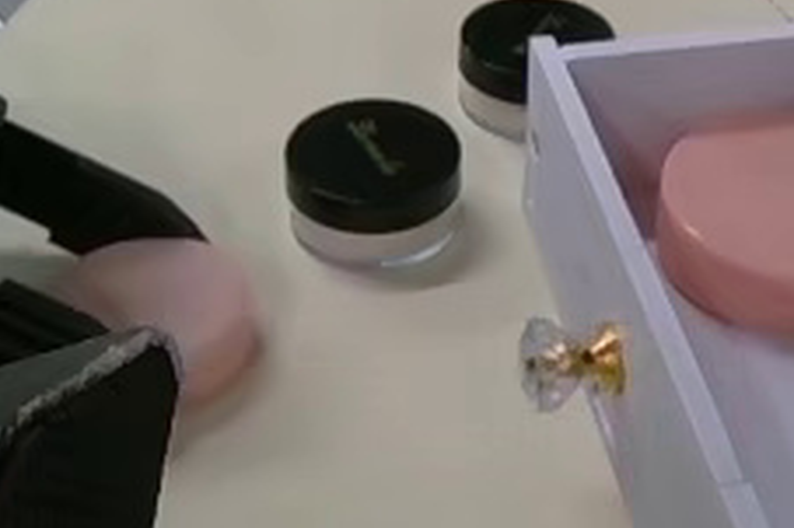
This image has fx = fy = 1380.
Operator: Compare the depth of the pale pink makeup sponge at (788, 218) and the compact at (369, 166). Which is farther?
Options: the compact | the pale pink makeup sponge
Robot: the compact
